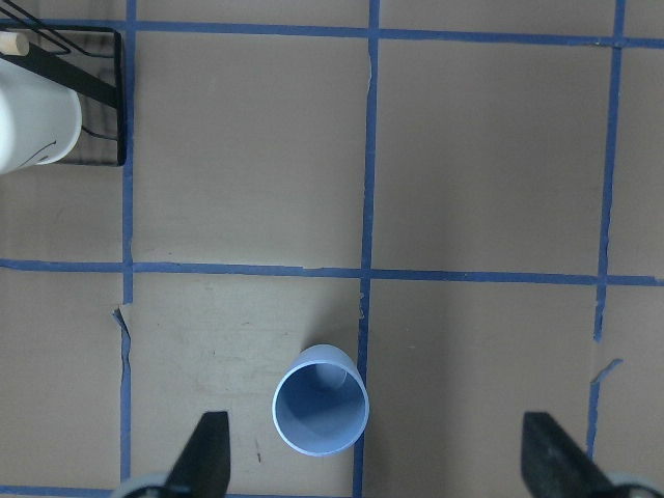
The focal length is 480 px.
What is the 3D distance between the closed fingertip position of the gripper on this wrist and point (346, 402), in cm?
32.2

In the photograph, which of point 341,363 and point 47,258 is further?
point 47,258

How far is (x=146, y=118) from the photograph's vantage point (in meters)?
0.480

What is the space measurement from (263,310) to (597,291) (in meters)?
0.342

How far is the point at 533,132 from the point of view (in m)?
0.483

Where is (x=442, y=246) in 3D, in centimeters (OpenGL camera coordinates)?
(10.9, 0.5, -48.9)

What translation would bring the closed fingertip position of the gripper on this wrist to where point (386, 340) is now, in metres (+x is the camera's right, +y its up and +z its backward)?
(0.041, -0.035, -0.334)

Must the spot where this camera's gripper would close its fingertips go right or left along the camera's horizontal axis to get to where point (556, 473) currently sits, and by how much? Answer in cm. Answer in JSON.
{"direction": "right", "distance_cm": 4.4}

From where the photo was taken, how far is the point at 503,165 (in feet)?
1.591

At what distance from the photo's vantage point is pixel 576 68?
0.480 m

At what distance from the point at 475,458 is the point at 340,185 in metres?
0.316

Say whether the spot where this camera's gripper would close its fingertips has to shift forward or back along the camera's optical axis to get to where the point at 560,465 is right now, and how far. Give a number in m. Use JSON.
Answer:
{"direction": "back", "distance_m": 0.041}

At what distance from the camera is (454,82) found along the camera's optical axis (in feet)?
1.575

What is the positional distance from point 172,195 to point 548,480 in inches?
17.15

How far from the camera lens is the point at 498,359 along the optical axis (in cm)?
49.6

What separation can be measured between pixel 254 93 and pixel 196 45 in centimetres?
7.4

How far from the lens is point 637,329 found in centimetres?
49.4

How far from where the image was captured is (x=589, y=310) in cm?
49.3

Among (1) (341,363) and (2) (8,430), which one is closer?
(1) (341,363)

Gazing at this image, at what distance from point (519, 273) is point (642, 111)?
0.204 metres

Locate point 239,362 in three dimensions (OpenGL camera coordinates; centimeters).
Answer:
(-9.8, -11.5, -49.5)

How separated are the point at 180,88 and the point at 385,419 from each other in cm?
39.5

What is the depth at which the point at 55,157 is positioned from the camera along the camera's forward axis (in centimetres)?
40.2

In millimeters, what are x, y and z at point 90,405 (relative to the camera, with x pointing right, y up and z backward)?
(-252, -159, -496)

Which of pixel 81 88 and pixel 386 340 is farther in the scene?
pixel 386 340
